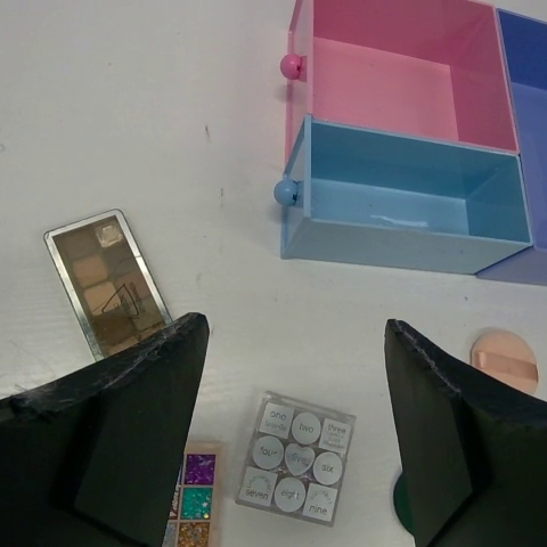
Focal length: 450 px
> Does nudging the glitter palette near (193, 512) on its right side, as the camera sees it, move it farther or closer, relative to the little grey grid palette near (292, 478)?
farther
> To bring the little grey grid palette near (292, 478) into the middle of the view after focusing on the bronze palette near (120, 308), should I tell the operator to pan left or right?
right
